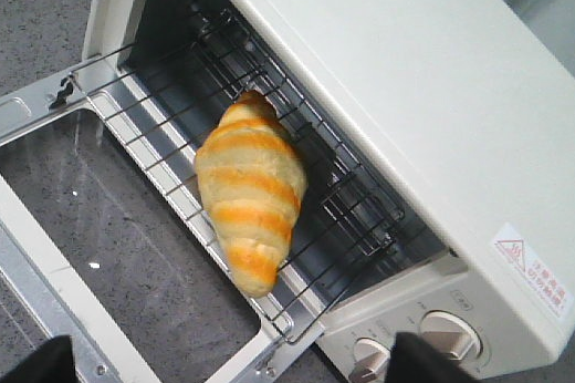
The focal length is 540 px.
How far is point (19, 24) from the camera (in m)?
0.478
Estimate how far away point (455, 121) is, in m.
0.325
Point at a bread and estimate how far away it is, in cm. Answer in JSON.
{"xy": [251, 174], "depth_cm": 35.7}
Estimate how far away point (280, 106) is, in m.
0.501
